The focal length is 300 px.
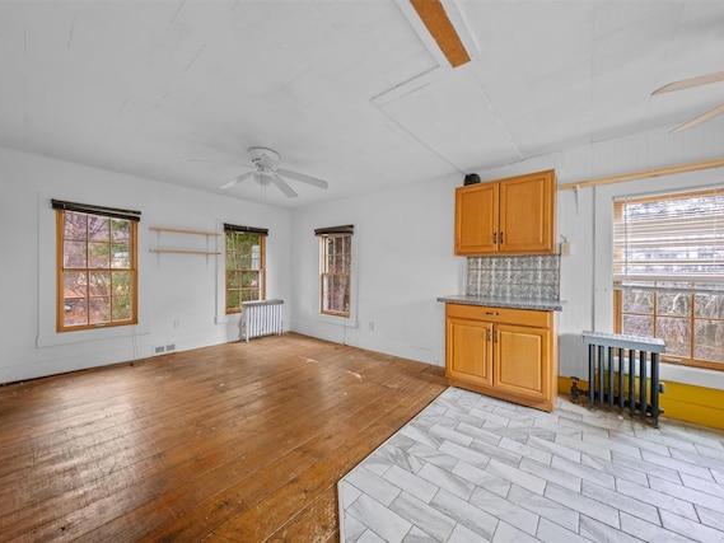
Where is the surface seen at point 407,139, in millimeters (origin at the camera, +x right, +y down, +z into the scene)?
(433, -1257, 2903)

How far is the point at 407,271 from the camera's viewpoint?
174 inches

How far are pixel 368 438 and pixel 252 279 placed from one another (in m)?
4.03

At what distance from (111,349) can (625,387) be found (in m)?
5.79

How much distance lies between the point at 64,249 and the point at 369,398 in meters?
4.02

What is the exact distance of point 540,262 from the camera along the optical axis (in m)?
3.33

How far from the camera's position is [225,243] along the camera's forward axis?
201 inches

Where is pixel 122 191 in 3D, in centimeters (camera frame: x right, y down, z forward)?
(-318, -106, 400)

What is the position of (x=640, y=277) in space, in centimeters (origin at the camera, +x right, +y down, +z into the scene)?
(255, 6, 281)

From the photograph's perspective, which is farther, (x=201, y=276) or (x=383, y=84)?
(x=201, y=276)

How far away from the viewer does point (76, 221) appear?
3.73m

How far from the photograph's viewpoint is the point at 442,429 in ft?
8.02

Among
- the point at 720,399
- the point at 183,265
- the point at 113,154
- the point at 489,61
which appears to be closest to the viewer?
the point at 489,61

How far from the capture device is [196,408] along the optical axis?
9.03 feet

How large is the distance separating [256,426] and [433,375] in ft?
6.89

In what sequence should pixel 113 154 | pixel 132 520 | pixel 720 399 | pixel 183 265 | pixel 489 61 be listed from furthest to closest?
pixel 183 265 > pixel 113 154 > pixel 720 399 > pixel 489 61 > pixel 132 520

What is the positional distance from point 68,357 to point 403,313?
4245mm

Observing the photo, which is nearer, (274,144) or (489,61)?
(489,61)

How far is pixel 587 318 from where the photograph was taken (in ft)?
9.99

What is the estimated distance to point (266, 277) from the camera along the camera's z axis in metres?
5.71

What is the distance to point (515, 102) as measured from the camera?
227 cm

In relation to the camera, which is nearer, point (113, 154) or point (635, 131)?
point (635, 131)

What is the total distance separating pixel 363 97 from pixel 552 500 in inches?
109
